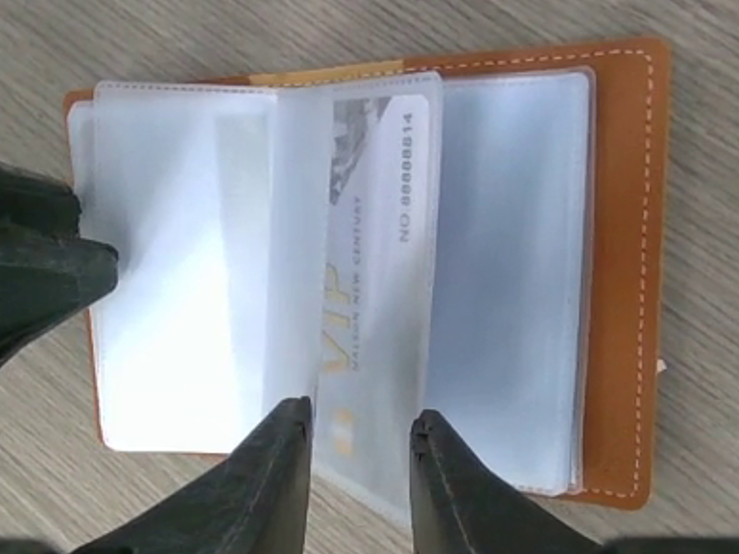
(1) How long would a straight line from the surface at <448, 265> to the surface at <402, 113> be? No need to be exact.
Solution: 4 cm
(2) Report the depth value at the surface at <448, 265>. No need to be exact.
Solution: 18 cm
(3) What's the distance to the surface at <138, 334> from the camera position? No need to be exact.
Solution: 20 cm
